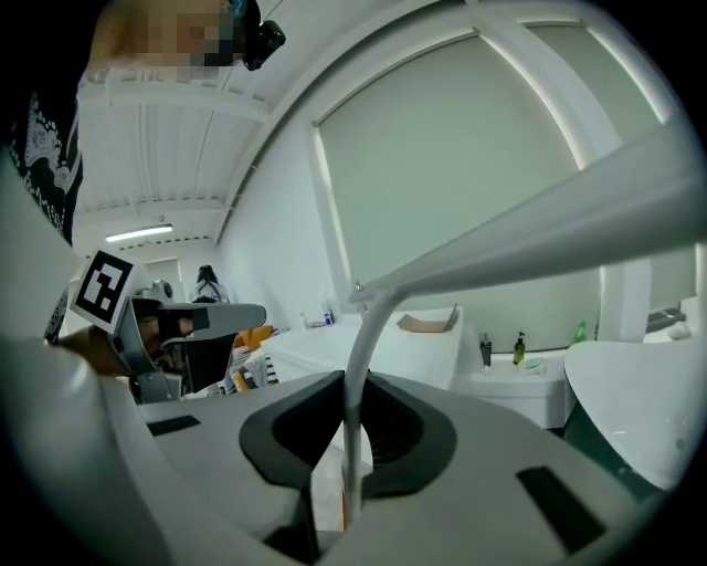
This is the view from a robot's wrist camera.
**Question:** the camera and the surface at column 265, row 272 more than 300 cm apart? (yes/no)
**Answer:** No.

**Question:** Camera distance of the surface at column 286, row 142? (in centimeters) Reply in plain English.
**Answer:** It's roughly 124 cm from the lens.

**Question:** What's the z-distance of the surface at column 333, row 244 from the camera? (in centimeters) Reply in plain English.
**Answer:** Roughly 119 cm.

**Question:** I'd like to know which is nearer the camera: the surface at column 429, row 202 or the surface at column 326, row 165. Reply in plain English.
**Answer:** The surface at column 429, row 202 is closer to the camera.

